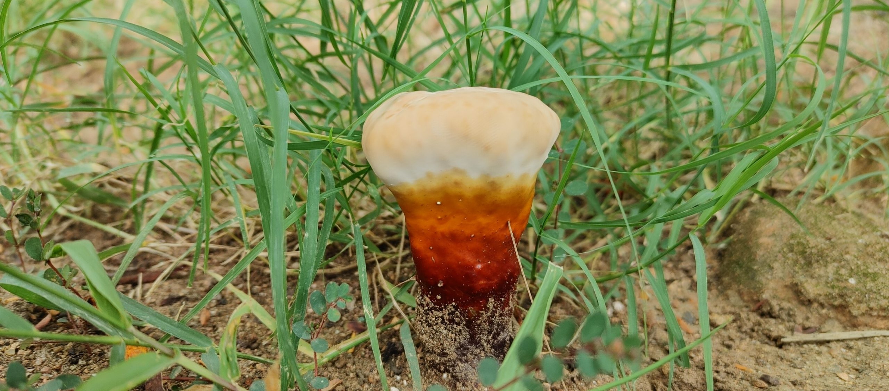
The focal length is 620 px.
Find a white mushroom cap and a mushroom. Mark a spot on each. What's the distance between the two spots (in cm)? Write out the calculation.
White mushroom cap: pixel (459, 133), depth ≈ 18.9 cm
Mushroom: pixel (462, 208), depth ≈ 20.9 cm
Difference across the image ≈ 2.3 cm
Depth difference = 20.9 - 18.9 = 2.0 cm
Distance = sqrt(difference across the image^2 + depth difference^2) = sqrt(2.3^2 + 2.0^2) = 3.0 cm
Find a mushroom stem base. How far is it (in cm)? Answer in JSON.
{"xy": [464, 334], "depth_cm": 23.7}
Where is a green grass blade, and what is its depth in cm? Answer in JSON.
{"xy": [98, 280], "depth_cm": 17.1}
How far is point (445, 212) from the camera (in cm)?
21.1
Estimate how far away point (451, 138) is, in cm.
19.0
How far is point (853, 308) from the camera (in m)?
0.271
